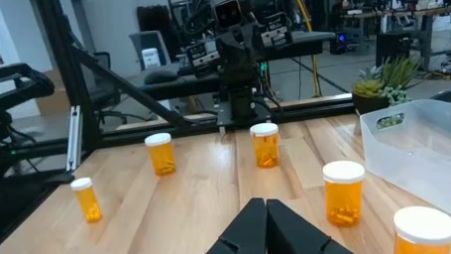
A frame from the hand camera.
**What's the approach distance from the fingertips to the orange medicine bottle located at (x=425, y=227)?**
12.2 cm

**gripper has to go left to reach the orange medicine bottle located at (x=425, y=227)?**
No

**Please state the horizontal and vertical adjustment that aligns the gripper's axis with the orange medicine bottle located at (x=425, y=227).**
Right by 13.9 cm / down by 8.8 cm

